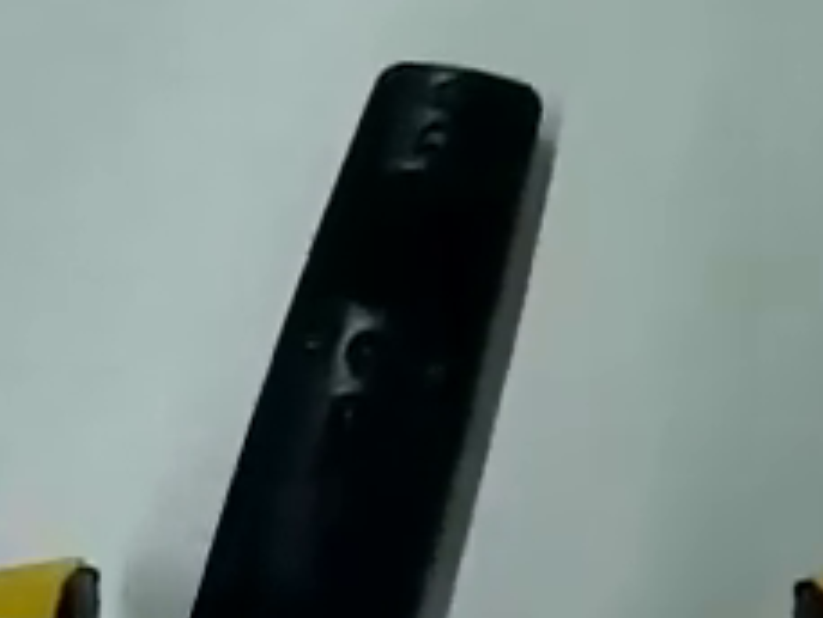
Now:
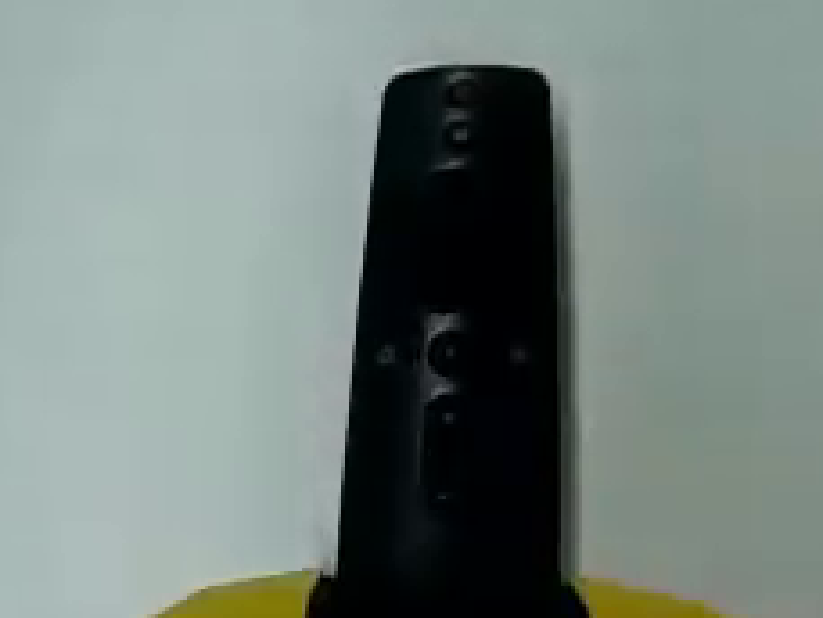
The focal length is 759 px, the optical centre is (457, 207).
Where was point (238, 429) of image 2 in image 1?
[633, 537]
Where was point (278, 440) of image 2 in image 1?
[675, 544]
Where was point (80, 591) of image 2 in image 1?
out of view
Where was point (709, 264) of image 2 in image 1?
out of view
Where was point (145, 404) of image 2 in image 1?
[528, 520]
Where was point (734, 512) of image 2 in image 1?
out of view
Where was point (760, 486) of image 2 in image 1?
out of view
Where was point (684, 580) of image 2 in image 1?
out of view
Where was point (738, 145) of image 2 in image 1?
out of view
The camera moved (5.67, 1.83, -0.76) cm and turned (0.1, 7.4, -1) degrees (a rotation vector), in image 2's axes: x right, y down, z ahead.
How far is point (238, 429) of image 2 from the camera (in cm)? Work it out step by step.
Match in image 1: (633, 537)
Lens distortion: too large to triangulate
Depth ≈ 13.8 cm
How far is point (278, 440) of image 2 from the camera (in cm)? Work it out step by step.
Match in image 1: (675, 544)
Lens distortion: too large to triangulate
Depth ≈ 13.8 cm
